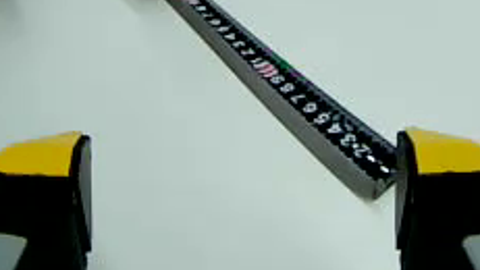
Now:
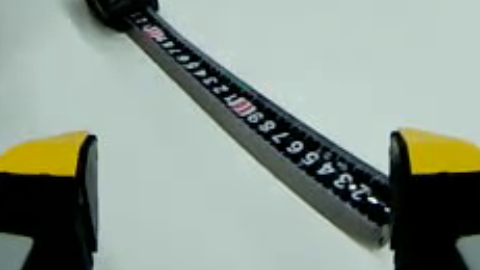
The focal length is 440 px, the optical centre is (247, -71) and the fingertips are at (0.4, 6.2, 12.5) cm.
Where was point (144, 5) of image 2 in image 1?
out of view
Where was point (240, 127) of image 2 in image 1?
[262, 87]
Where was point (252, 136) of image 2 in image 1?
[273, 95]
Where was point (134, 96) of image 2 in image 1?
[164, 56]
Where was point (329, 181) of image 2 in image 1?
[336, 139]
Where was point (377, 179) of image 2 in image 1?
[377, 141]
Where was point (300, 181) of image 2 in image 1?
[312, 137]
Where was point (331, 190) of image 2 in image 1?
[337, 146]
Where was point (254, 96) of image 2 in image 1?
[277, 61]
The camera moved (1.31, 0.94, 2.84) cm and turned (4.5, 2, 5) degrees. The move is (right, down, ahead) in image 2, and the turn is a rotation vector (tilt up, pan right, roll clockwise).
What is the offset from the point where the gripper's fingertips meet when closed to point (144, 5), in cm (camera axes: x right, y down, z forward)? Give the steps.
Same point in image 1: out of view, so can't triangulate
Depth: about 31.3 cm
Right of the camera: about -7.6 cm
Down from the camera: about 5.6 cm
Offset = (right, down, depth) - fingertips = (-7.6, 5.6, 31.3) - (0.4, 6.2, 12.5) = (-8.0, -0.6, 18.8) cm
Between the fingers? no
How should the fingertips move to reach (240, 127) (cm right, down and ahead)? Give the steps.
Same point in image 1: (262, 87)
Lens distortion: too large to triangulate
Depth: about 20.3 cm
Right of the camera: about -0.4 cm
Down from the camera: about 9.9 cm
Offset = (right, down, depth) - fingertips = (-0.4, 9.9, 20.3) - (0.4, 6.2, 12.5) = (-0.8, 3.7, 7.8) cm
Between the fingers? no
